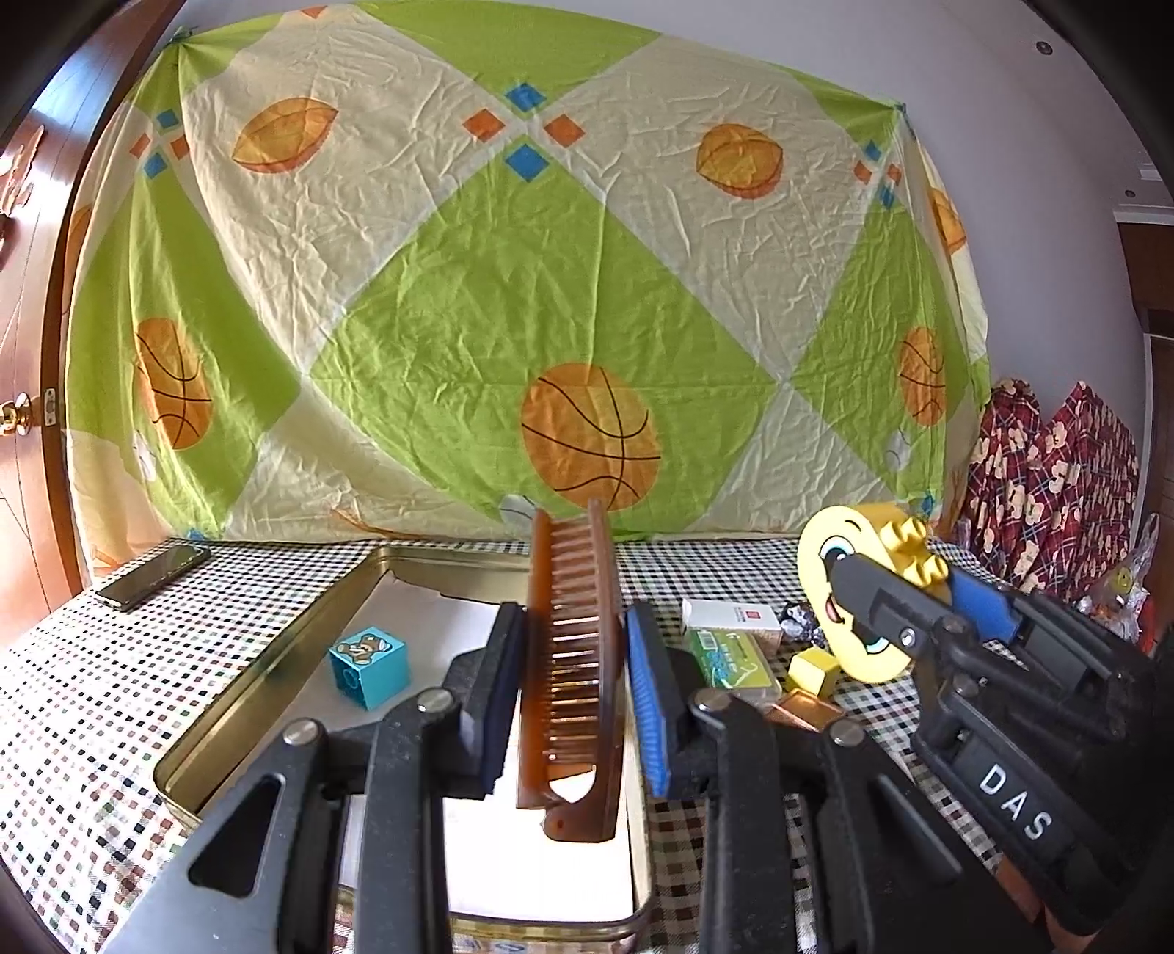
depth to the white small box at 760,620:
0.319 meters
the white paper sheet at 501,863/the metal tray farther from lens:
the metal tray
